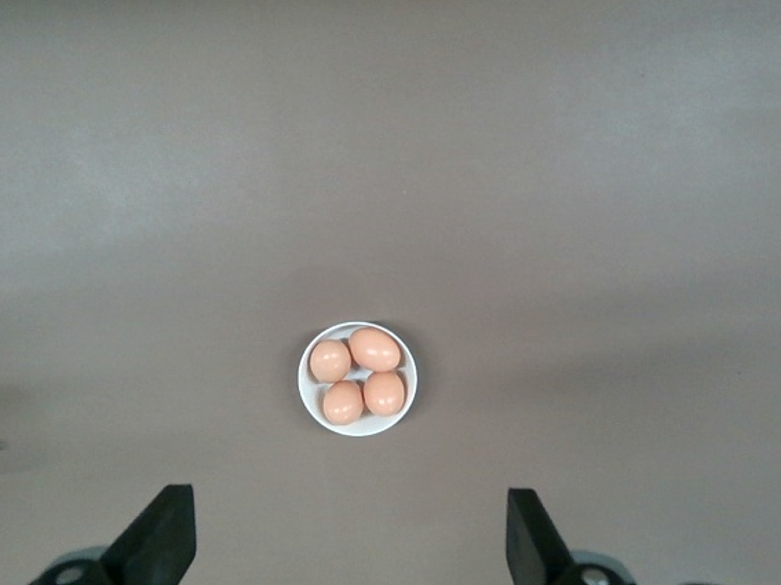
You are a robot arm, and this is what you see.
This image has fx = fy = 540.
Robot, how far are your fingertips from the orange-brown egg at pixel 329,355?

The orange-brown egg at pixel 329,355 sits 37.0cm from the gripper's fingertips.

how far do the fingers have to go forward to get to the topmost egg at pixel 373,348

Looking down the gripper's axis, the fingertips are behind the topmost egg at pixel 373,348 by 36.9cm.

